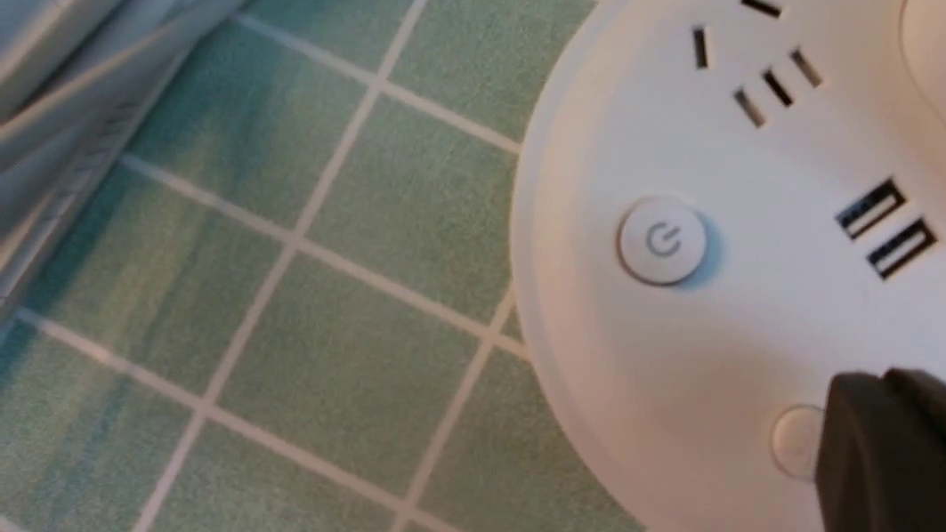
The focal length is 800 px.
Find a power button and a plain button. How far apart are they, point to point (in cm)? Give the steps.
Power button: at (662, 241), depth ≈ 14.1 cm
Plain button: at (794, 439), depth ≈ 13.7 cm
Difference in the image plane ≈ 4.0 cm
Depth difference = 14.1 − 13.7 = 0.4 cm
Distance = √(difference in the image plane² + depth difference²) = √(4.0² + 0.4²) = 4.0 cm
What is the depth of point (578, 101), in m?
0.148
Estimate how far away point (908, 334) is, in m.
0.140
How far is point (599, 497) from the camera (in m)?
0.167
